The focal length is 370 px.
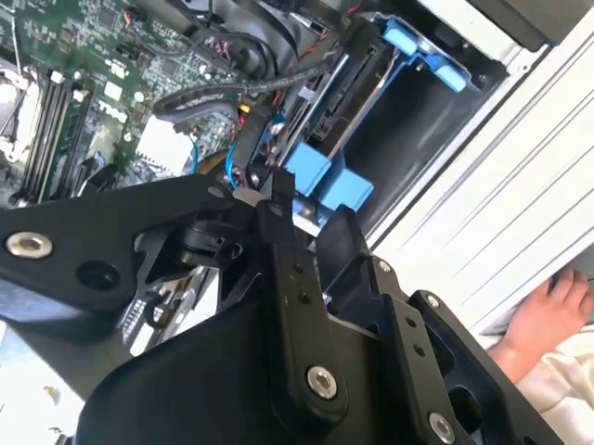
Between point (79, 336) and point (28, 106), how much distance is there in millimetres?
358

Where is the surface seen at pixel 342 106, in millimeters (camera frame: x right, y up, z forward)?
(24, 62, 197)

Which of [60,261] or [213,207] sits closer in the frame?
[60,261]

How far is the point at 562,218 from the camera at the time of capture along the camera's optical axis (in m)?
0.396

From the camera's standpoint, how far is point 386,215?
0.215 meters

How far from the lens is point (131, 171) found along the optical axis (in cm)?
36.0

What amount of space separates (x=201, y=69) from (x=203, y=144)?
0.065 meters

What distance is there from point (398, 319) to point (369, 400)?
2.2 centimetres

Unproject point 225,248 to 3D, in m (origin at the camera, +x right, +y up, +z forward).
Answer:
(-0.021, -0.008, 0.110)

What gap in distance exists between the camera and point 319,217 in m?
0.227

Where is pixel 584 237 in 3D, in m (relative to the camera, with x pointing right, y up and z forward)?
(0.324, -0.018, 0.408)

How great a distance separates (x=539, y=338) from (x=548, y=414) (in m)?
0.114

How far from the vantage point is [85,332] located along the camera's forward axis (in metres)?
0.065

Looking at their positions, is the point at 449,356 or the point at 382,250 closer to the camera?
the point at 449,356

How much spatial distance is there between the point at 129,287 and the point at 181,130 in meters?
0.293

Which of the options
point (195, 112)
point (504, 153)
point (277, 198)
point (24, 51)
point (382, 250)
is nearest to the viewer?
point (277, 198)

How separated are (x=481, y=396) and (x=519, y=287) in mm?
425

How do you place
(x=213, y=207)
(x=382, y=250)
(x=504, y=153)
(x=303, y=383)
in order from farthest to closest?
(x=382, y=250) → (x=504, y=153) → (x=213, y=207) → (x=303, y=383)

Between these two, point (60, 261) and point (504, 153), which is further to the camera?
point (504, 153)

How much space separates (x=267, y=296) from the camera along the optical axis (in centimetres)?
8.2

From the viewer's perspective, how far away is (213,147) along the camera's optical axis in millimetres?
345

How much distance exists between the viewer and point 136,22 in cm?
29.6

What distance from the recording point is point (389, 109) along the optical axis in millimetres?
303
